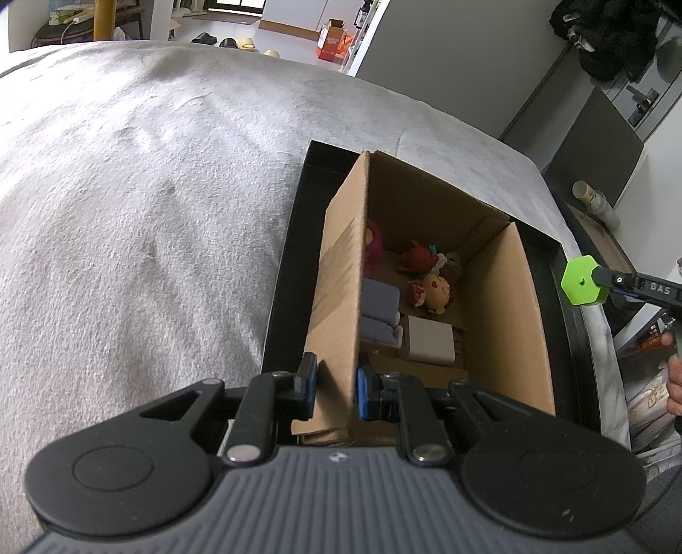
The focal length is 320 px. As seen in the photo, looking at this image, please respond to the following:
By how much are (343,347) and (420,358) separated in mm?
116

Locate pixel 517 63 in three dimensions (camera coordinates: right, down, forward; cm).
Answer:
(91.6, -112.4, 111.9)

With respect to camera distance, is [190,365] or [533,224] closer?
[190,365]

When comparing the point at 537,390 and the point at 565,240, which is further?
the point at 565,240

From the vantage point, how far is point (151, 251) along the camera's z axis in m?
0.230

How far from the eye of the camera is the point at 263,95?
436mm

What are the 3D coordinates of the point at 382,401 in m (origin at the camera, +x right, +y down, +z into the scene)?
(0.014, 0.037, 0.096)

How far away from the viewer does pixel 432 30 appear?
107.5 centimetres

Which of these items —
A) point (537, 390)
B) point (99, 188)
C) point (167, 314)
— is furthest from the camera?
point (99, 188)

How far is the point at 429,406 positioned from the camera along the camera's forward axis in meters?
0.080

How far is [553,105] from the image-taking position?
3.692ft

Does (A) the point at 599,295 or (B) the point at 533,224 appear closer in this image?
(A) the point at 599,295

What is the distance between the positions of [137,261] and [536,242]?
1.664 ft

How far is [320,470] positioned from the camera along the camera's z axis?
0.055 metres

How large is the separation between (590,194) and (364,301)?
37.23 inches

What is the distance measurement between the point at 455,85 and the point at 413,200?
1.530 metres

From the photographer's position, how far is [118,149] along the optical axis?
0.280 m

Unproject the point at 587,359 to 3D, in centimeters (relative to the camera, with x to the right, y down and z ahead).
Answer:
(33.4, 9.9, 31.8)

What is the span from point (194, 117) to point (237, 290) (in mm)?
279

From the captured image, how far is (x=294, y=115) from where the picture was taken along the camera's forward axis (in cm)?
41.9

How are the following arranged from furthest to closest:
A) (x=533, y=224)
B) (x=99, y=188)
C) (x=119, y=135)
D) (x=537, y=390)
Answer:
(x=533, y=224)
(x=119, y=135)
(x=99, y=188)
(x=537, y=390)

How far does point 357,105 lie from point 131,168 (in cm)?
40.3

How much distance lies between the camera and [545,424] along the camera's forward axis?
62 millimetres
